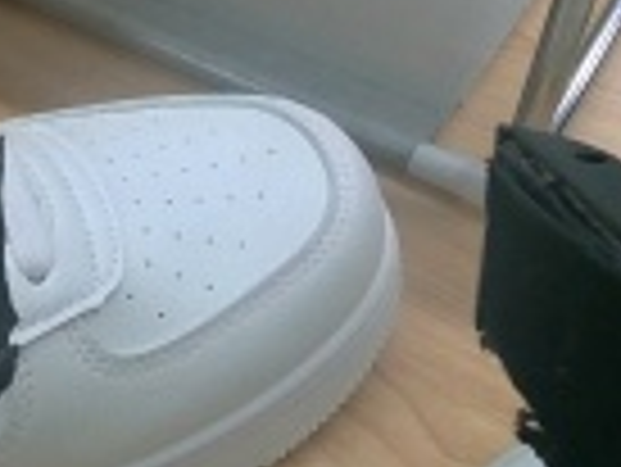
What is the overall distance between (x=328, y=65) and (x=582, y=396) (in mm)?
258

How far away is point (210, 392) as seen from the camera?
210 mm

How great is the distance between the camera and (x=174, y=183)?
218 mm

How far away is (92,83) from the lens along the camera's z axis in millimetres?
326

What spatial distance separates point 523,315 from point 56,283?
11.5 cm

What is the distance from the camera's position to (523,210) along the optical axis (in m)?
0.096

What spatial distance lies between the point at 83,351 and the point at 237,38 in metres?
0.177

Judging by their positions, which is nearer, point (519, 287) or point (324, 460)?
point (519, 287)

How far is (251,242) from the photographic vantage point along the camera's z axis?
21.5cm

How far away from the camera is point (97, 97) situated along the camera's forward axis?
12.68 inches

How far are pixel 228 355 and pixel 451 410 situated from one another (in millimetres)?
75

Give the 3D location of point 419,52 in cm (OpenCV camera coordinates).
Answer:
(3.6, -6.3, 34.5)

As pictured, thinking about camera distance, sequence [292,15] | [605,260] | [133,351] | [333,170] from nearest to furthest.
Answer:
[605,260]
[133,351]
[333,170]
[292,15]

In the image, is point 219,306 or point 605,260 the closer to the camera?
point 605,260

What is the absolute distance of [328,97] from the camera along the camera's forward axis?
0.325m

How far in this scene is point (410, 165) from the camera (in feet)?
0.999

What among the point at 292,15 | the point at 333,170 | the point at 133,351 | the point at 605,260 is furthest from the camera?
the point at 292,15

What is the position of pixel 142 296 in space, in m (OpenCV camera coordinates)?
(-0.034, 0.013, 0.198)

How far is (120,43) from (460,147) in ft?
0.398

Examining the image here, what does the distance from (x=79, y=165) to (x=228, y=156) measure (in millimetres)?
36

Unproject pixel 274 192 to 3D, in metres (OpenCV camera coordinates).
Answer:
(-0.009, -0.009, 0.224)

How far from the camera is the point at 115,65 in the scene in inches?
13.11
